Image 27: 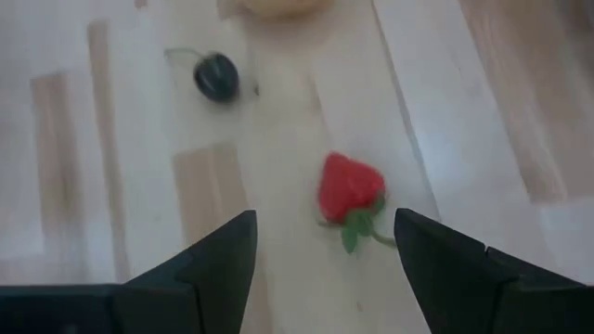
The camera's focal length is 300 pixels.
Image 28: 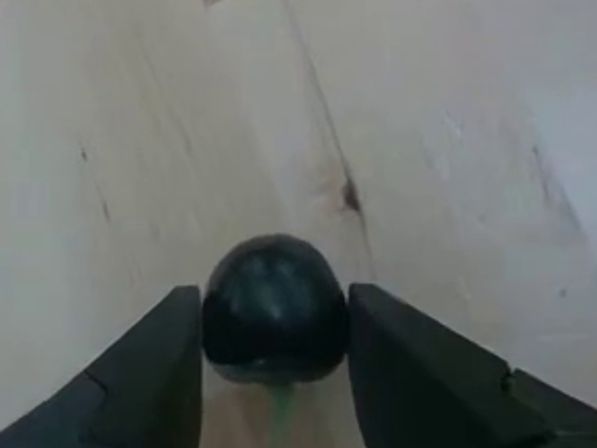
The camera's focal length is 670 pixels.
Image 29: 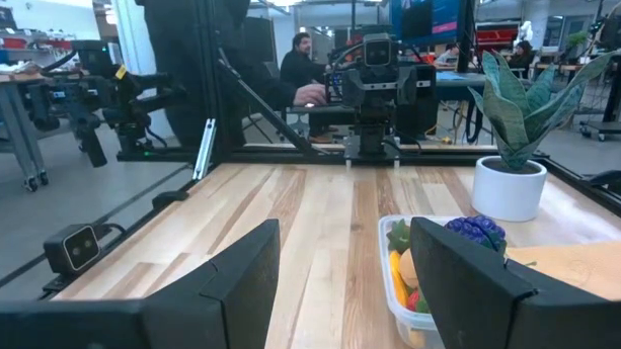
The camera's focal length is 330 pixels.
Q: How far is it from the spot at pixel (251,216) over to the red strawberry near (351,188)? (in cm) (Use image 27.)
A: 4.9 centimetres
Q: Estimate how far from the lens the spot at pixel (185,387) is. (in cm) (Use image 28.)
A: 8.1 centimetres
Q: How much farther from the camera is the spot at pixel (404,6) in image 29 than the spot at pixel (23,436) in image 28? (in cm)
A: 125.5 centimetres
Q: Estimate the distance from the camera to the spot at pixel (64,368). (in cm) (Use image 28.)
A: 12.8 centimetres
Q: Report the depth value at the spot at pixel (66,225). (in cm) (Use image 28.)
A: 13.3 centimetres
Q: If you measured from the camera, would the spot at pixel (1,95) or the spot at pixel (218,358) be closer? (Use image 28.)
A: the spot at pixel (218,358)
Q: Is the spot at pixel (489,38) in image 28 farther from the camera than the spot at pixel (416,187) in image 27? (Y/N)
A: N
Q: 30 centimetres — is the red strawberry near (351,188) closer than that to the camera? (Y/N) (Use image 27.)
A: Y
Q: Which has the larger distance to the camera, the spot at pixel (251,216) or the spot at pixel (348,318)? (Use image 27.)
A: the spot at pixel (348,318)
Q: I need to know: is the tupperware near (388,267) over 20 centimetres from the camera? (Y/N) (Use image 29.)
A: Y
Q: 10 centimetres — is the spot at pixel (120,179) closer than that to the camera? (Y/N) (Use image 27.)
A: N
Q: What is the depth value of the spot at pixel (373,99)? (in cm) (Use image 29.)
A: 58.6 centimetres
